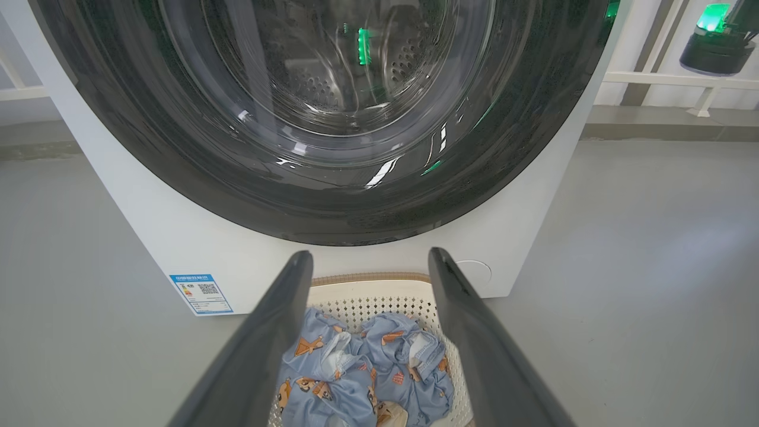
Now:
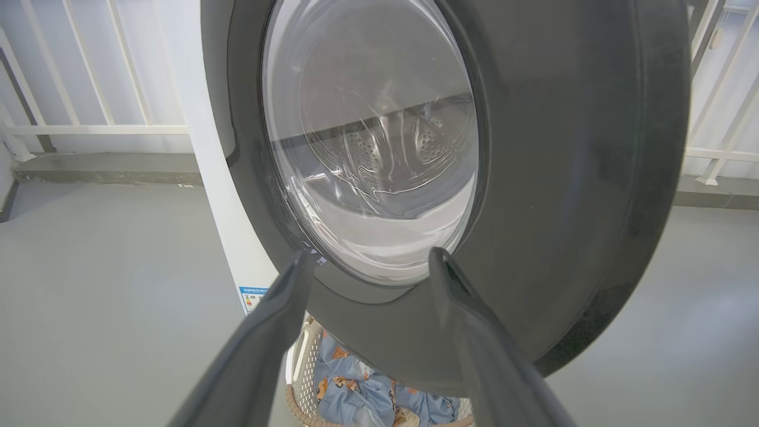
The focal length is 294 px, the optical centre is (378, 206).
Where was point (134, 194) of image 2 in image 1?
[62, 168]
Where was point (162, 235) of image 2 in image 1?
[93, 214]
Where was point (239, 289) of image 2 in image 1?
[171, 278]
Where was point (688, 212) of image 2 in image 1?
[680, 147]
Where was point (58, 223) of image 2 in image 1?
out of view
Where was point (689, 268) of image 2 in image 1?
[687, 206]
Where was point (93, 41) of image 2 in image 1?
out of view
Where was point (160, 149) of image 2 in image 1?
hidden
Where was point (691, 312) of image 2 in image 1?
[695, 255]
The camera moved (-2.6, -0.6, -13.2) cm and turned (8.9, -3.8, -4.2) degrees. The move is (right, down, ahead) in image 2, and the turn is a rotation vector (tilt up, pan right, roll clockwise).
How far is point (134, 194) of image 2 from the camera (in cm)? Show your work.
In image 1: (62, 168)
Lens distortion: too large to triangulate
Estimated depth ≈ 123.4 cm
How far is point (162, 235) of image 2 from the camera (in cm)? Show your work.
In image 1: (93, 214)
Lens distortion: too large to triangulate
Estimated depth ≈ 96.8 cm
